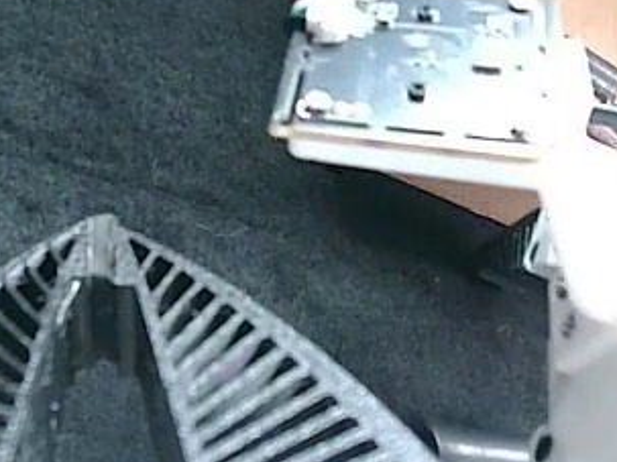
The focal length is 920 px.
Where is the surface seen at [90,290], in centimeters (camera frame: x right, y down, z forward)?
(-2.7, 0.8, 11.5)

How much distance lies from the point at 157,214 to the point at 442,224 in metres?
0.09

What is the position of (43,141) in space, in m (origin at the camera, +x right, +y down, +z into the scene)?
(-0.059, -0.020, 0.202)

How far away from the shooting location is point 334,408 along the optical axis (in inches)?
3.76

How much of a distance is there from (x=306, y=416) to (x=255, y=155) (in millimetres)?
149

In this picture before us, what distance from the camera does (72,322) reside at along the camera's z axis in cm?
11.1

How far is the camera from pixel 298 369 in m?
0.10

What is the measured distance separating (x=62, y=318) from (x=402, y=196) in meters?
0.17

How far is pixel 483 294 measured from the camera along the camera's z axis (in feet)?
0.87

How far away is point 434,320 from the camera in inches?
9.93

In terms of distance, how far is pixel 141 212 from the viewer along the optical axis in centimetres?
21.1

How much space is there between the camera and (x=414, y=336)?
24.6 centimetres

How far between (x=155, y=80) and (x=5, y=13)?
41 millimetres

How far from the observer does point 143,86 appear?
225 mm

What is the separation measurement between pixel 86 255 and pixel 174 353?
2.2 cm

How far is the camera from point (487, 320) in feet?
0.86

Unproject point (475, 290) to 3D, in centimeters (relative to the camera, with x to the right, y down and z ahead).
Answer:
(4.5, 1.6, 26.5)
